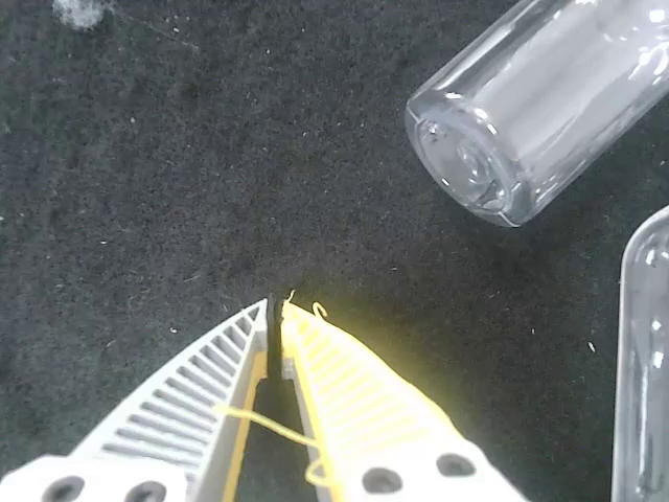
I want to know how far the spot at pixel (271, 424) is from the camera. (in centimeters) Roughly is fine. Close to 13 centimeters.
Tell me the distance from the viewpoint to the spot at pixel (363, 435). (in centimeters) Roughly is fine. The spot at pixel (363, 435) sits about 8 centimeters away.
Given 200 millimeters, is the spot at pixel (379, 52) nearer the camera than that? Yes.
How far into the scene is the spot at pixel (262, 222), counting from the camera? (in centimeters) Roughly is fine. About 14 centimeters from the camera.
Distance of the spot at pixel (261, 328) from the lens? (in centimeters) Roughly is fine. It's about 11 centimeters away.
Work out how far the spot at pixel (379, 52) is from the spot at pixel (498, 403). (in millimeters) Around 108 millimeters.
